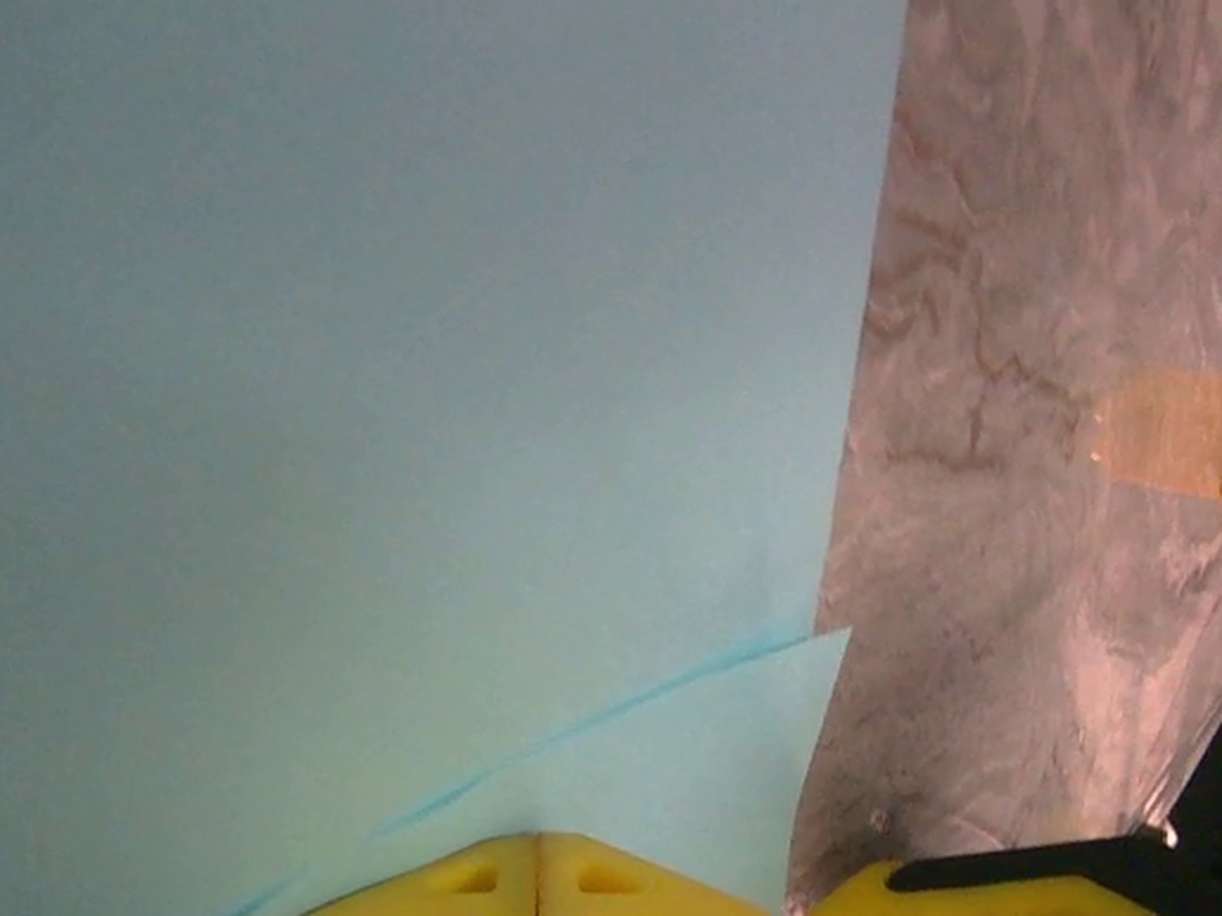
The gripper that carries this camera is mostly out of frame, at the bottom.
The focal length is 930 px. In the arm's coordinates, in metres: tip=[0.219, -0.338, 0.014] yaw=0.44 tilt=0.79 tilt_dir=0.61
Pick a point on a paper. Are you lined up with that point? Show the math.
Paper: at (302, 376)
Going straight down, the gripper lands at: (518, 880)
Gap right in the image ≈ -0.021 m
Gap up in the image ≈ 0.054 m
Image right, in the arm's axes = (cos(yaw), sin(yaw)) = (cos(0.44), sin(0.44)) = (0.905, 0.426)
Image up, in the arm's axes = (-sin(yaw), cos(yaw)) = (-0.426, 0.905)
Move = gap right × image right + gap up × image up = -0.021 × (0.905, 0.426) + 0.054 × (-0.426, 0.905) = (-0.042, 0.040) m
Goal = tip + move = (0.219, -0.338) + (-0.042, 0.040) = (0.177, -0.298) m
Distance to move = √((-0.042)² + 0.040²) = 0.058 m
Lined up (within 0.02 m)? 0.058 ≥ 0.02, so no
